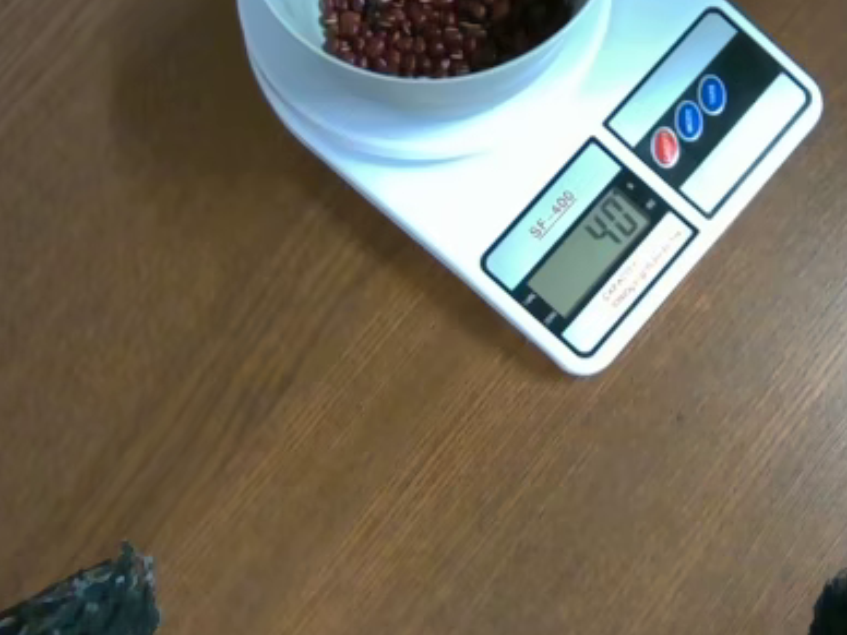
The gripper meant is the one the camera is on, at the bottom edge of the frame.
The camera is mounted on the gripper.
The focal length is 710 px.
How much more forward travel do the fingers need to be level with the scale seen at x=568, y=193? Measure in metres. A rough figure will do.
0.20

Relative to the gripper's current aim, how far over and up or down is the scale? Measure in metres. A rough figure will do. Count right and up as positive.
+0.03, +0.01

